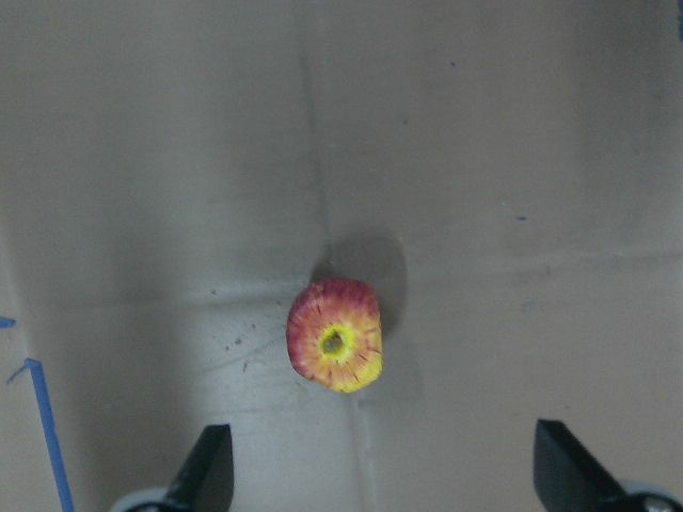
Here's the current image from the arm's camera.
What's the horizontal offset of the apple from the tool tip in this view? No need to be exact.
0.02 m to the left
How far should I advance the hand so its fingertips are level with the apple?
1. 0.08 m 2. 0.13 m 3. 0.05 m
2.
